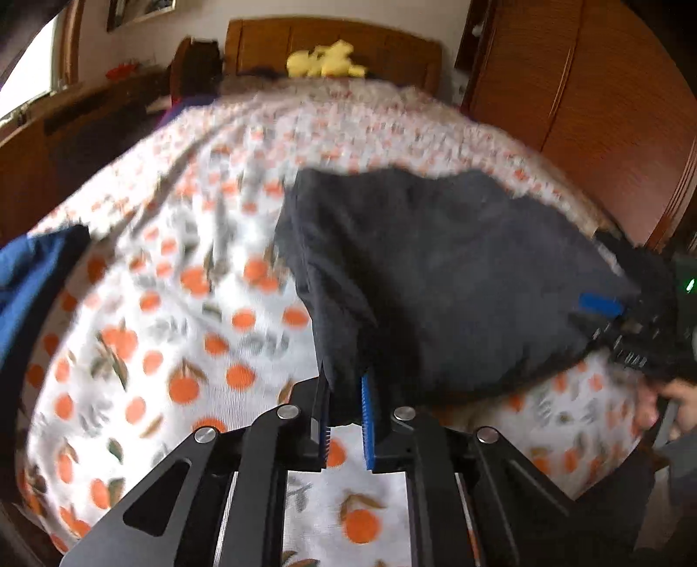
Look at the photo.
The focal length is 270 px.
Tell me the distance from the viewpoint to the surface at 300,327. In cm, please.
20.1
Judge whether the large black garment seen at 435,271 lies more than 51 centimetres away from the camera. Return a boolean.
false
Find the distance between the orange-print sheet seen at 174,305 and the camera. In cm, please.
19.1
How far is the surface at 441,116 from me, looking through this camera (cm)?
106.7
